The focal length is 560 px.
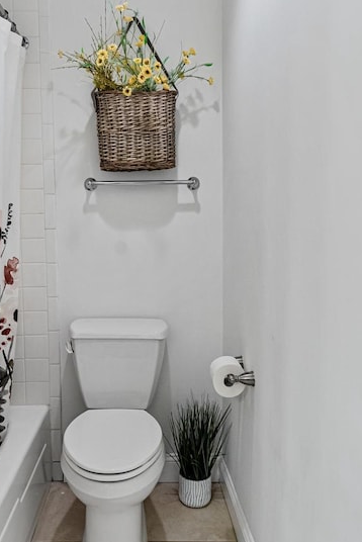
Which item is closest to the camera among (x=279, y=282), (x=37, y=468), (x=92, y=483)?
(x=279, y=282)

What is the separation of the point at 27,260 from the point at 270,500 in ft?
4.65

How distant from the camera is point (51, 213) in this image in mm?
2423

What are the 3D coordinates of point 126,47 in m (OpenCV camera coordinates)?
(-0.23, -0.94, 2.33)

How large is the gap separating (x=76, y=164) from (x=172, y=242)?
539 mm

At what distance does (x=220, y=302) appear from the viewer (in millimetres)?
2512

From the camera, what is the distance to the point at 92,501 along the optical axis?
1775 mm

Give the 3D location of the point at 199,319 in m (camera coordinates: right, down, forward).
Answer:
(0.08, 0.21, 2.51)

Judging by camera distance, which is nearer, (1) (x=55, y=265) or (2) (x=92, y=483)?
(2) (x=92, y=483)

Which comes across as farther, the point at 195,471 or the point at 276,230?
the point at 195,471

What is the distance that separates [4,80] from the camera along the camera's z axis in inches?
79.2

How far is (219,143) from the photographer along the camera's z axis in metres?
2.43

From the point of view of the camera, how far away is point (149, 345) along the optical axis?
2303mm

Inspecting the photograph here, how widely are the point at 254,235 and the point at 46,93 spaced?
1.19m

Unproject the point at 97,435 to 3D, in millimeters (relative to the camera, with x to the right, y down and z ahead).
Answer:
(-295, 577, 1974)

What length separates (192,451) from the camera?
2354 mm

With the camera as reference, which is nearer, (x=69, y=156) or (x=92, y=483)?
(x=92, y=483)

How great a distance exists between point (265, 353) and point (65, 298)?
111cm

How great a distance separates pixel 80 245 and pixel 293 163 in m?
1.32

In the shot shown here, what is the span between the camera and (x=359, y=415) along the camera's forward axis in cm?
98

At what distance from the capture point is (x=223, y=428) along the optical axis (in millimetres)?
2473

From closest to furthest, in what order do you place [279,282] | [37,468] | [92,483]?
[279,282], [92,483], [37,468]

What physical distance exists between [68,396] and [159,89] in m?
1.39
